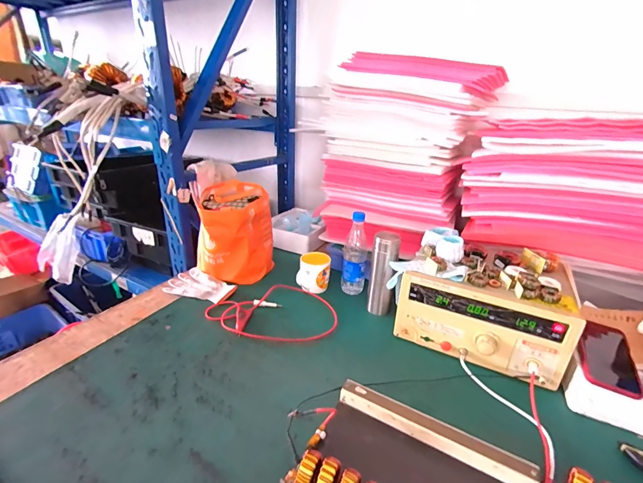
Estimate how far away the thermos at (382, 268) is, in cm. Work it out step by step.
Edge pixels: (388, 231), (377, 315)
Real span across the line of sight ≈ 20.8 cm
Span in pixels = √((388 − 377)² + (315 − 231)²) = 85 px
Focal length ≈ 320 px
Distance from the camera = focal length × real span / span in pixels = 320 × 20.8 / 85 = 78.3 cm
